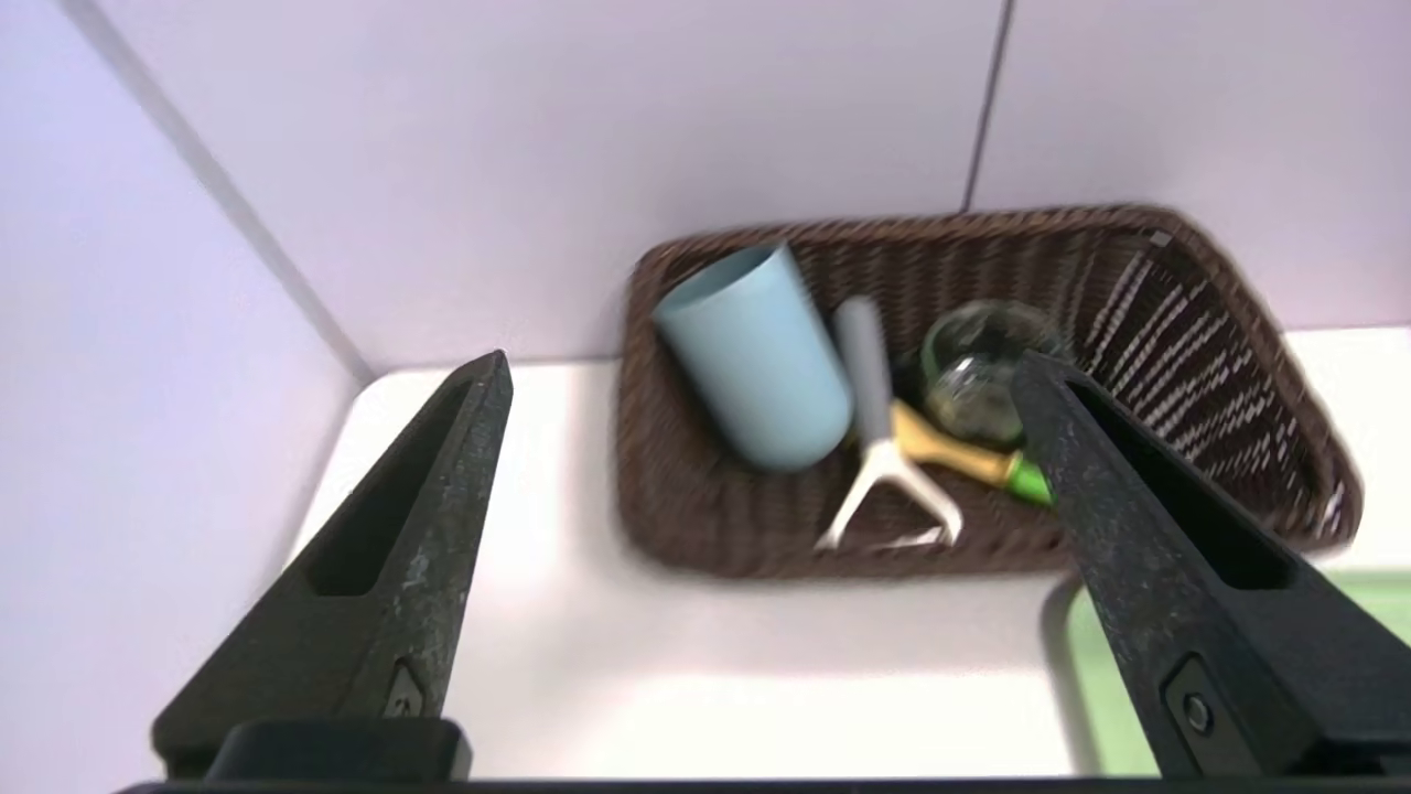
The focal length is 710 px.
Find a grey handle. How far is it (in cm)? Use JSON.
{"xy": [854, 318], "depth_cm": 39.6}
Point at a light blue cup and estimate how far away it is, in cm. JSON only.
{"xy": [736, 321], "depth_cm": 33.6}
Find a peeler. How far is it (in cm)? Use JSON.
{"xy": [889, 467], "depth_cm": 37.3}
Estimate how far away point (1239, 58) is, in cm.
31.2
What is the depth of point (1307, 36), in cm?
30.4
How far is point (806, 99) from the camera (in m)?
0.337
